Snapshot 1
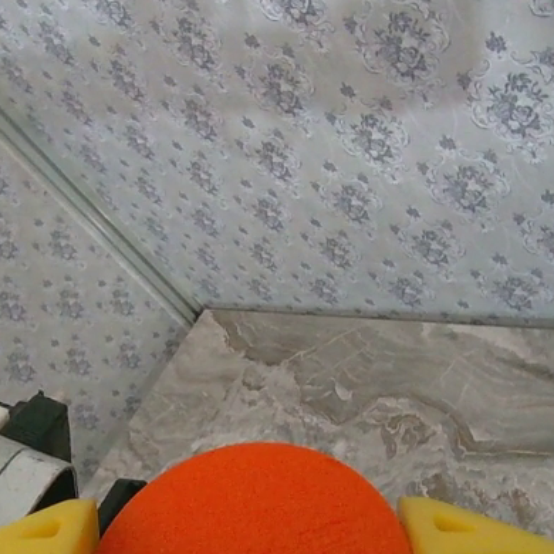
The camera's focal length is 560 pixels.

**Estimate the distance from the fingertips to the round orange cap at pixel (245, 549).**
12 millimeters, roughly.

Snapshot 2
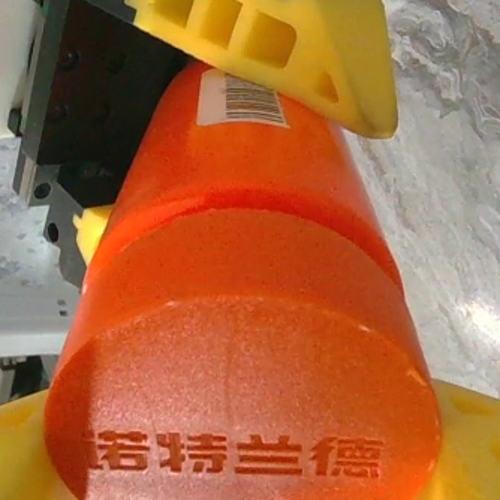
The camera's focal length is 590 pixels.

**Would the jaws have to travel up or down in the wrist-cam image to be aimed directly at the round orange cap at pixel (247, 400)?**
Direction: up.

